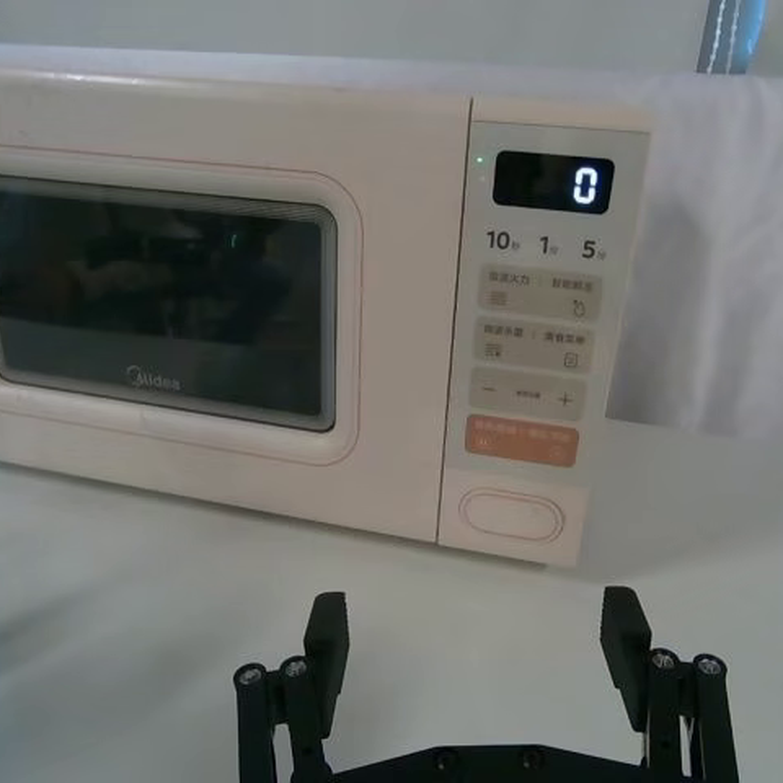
Report the longest visible dimension of the digital display at x=563, y=183. Report lengths in cm. Leave out the unit.
5.2
Measure the button at x=498, y=513 for me, longest side. Report lengths in cm. Leave out the unit.
5.7
Wider than 0.9cm? I mean the digital display at x=563, y=183.
Yes
Out of the digital display at x=563, y=183 and the button at x=498, y=513, which one is the farther away?
button
